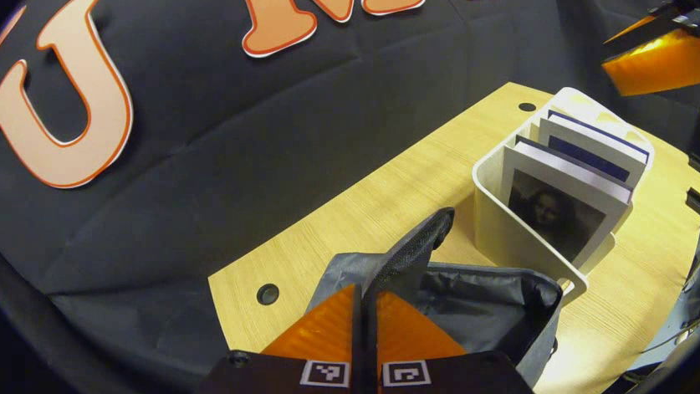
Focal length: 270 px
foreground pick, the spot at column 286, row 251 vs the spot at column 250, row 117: the spot at column 250, row 117
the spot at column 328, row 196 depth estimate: 0.63 m
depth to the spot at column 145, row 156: 0.32 m
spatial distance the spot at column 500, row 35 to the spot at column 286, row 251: 0.94 m
